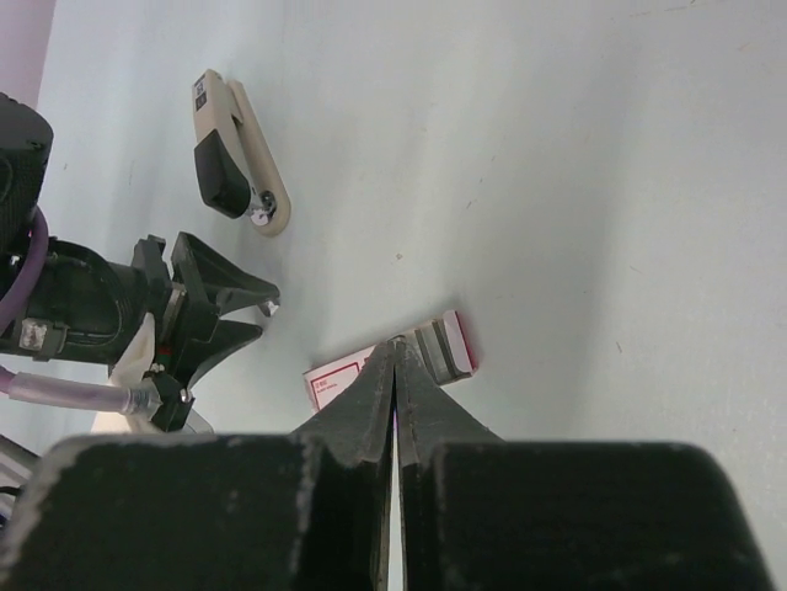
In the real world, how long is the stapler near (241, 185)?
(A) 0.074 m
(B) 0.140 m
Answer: (B) 0.140 m
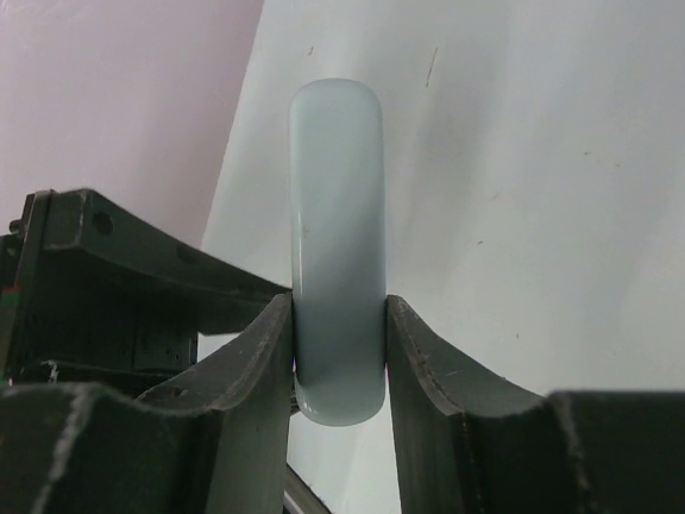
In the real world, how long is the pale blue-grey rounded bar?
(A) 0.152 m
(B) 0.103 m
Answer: (B) 0.103 m
